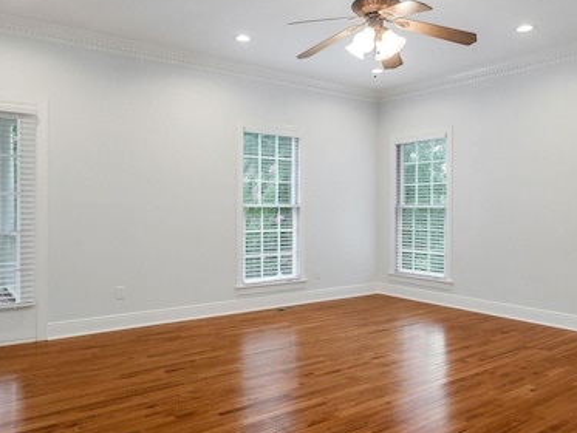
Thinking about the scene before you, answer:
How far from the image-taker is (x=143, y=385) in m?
3.52

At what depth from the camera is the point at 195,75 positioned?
558cm

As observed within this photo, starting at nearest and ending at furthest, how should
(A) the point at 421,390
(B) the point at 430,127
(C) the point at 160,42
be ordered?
(A) the point at 421,390
(C) the point at 160,42
(B) the point at 430,127

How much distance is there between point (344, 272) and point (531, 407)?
387 centimetres

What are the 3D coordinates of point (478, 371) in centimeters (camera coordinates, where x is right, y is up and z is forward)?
(141, -115, 380)

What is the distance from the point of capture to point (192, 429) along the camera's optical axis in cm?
283

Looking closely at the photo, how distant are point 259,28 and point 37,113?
2142 millimetres

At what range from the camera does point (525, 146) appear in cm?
557

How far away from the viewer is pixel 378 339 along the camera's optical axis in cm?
475

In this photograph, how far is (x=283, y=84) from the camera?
20.6 feet

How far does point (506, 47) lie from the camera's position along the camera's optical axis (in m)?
5.21

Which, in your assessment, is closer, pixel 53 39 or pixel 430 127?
pixel 53 39

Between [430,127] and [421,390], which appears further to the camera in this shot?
[430,127]

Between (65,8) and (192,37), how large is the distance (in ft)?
3.84

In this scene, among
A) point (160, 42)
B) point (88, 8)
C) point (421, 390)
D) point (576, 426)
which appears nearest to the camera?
point (576, 426)

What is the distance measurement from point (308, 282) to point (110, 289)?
8.14 feet

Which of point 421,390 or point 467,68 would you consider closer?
point 421,390

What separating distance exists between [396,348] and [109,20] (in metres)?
3.83

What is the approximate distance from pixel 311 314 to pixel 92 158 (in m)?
2.86

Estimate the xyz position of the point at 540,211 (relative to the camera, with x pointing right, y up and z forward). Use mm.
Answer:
(2684, 60, 5436)

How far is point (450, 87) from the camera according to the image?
629 cm

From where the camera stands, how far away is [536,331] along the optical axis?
5.04 meters

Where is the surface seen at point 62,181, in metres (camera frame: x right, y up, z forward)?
(-2.09, 0.32, 4.78)
